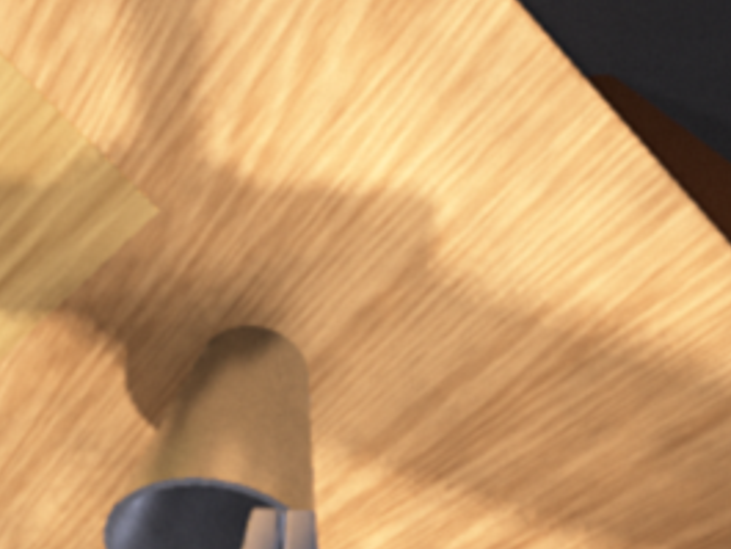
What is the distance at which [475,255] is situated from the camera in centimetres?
26.3

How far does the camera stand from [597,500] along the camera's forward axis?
0.325m

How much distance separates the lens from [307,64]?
0.763 ft

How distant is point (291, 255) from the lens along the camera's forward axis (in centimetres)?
26.3

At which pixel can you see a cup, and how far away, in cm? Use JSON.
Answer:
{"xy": [224, 445], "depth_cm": 19.6}

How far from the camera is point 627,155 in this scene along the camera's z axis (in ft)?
0.810

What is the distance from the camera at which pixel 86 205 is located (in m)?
0.252
